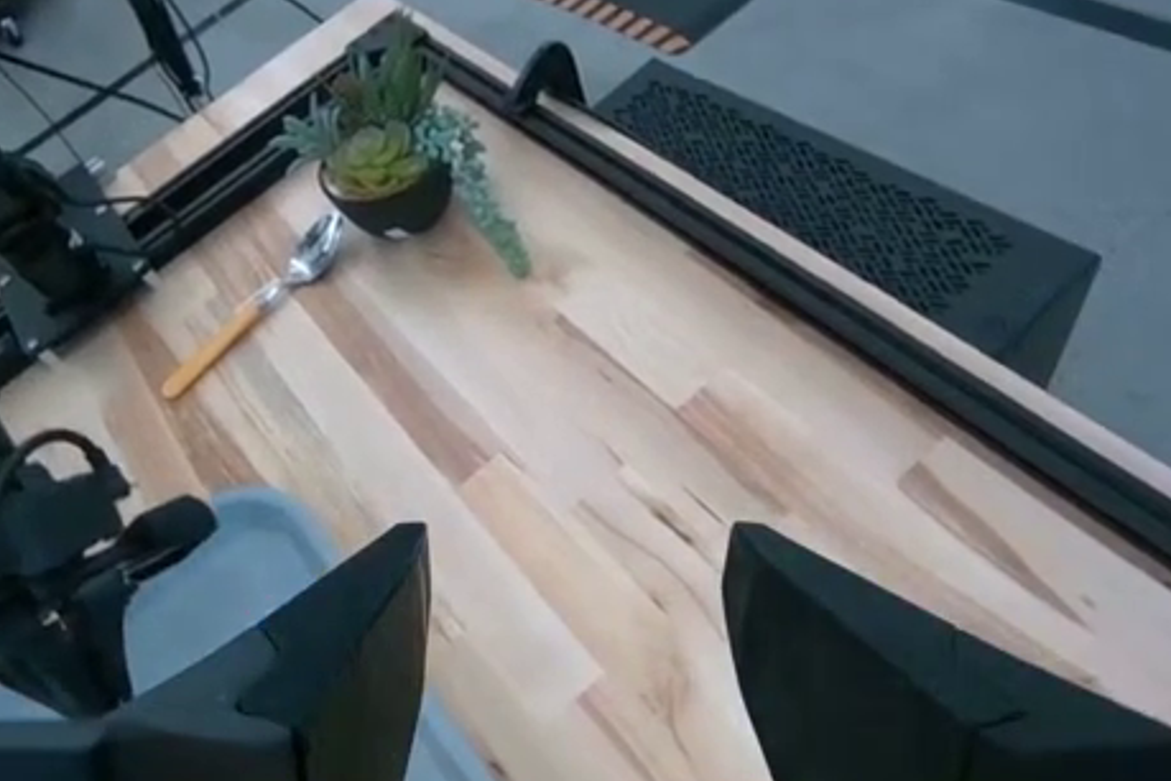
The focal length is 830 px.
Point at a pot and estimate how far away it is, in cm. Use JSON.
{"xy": [396, 215], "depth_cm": 62.0}
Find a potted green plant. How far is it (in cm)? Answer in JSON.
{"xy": [396, 149], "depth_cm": 59.8}
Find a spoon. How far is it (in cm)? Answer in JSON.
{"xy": [317, 248], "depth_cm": 66.4}
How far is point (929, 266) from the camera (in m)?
0.812
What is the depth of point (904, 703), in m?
0.065
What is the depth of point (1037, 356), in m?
0.794
